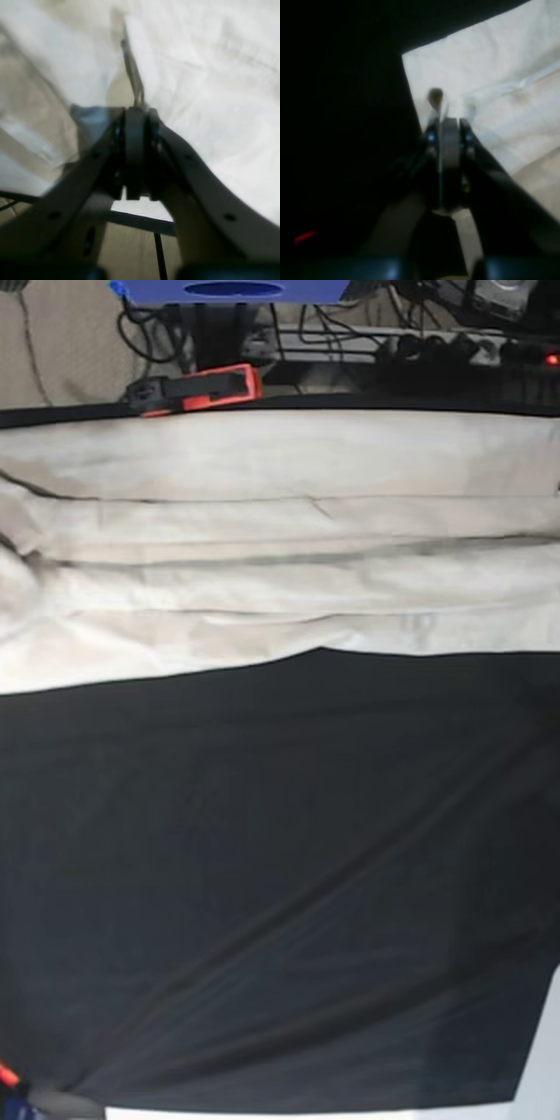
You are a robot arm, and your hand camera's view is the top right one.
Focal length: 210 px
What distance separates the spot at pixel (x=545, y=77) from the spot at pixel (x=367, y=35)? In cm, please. 14.6 cm.
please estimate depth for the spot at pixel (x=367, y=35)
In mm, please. 184 mm.
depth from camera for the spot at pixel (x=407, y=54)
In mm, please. 175 mm.
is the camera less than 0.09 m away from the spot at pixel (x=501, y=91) No.
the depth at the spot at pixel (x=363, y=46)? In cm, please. 18.6 cm.
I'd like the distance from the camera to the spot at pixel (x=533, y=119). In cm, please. 14.4 cm.
